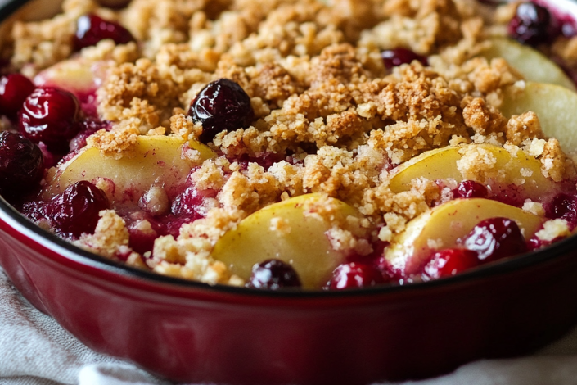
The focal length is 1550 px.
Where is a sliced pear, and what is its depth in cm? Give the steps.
Position in the image: (132, 168)
Endpoints: (47, 185), (214, 153)
Size in pixels = √((214 − 47)² + (185 − 153)²) = 170 px
Physical size ≈ 4.4 cm
Depth = focal length × physical size / size in pixels = 1550 × 4.4 / 170 = 40.1 cm
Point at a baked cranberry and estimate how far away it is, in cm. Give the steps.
Position in the image: (495, 239)
Endpoints: (462, 243), (524, 237)
Size in pixels = √((524 − 462)² + (243 − 237)²) = 62 px
Physical size ≈ 1.5 cm
Depth = focal length × physical size / size in pixels = 1550 × 1.5 / 62 = 37.5 cm
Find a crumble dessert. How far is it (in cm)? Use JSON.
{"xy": [307, 124], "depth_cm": 42.3}
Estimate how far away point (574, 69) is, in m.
0.462
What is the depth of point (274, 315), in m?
0.358
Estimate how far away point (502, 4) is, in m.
0.491
